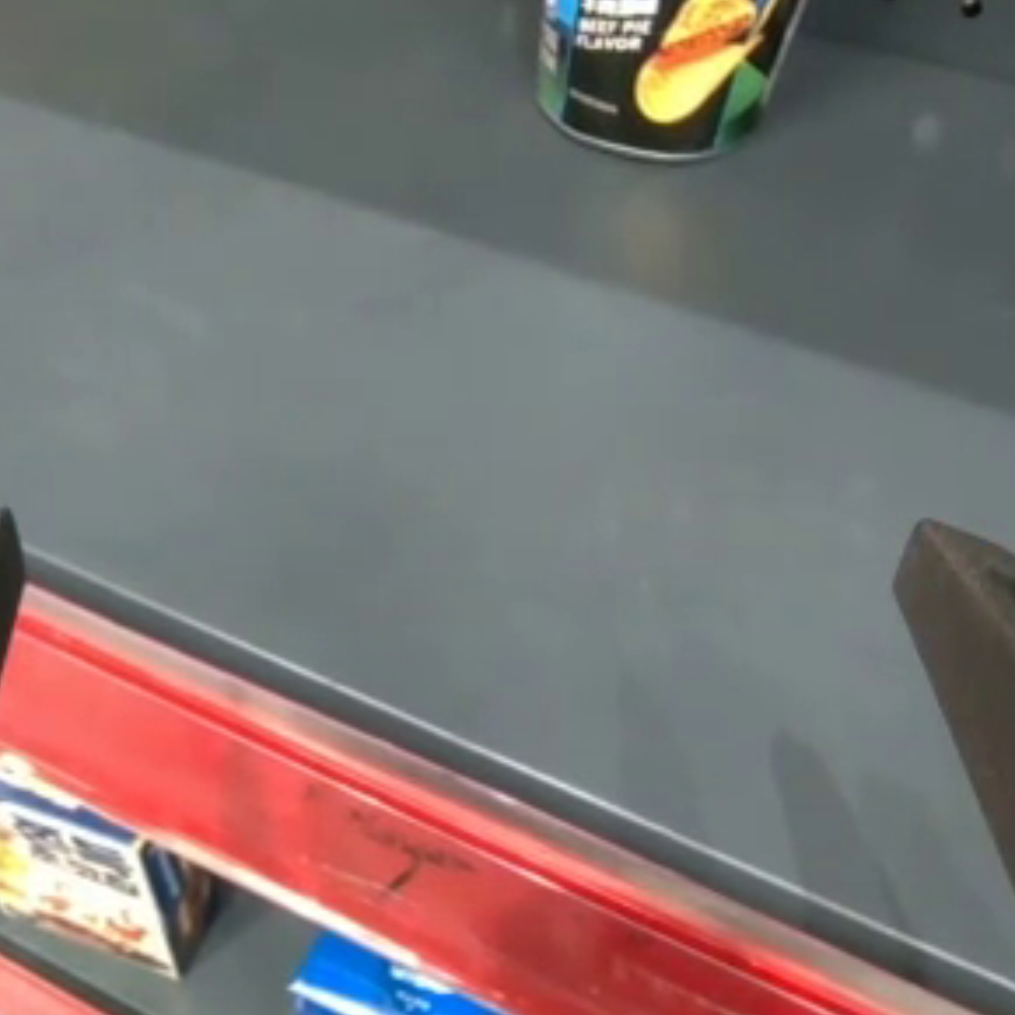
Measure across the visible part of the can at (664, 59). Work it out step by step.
Actual span ~ 7.2 cm
Edge pixels: (540, 59), (782, 59)
Span in the image = 782 - 540 = 242 px
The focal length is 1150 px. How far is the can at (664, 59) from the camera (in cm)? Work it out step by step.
Distance = focal length * actual span / span in the image = 1150 * 7.2 / 242 = 34.2 cm
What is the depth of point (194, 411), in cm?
28.4
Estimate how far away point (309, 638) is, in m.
0.24
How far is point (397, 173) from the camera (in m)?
0.34
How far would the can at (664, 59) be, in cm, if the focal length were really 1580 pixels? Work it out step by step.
Distance = focal length * actual span / span in the image = 1580 * 7.2 / 242 = 47.0 cm
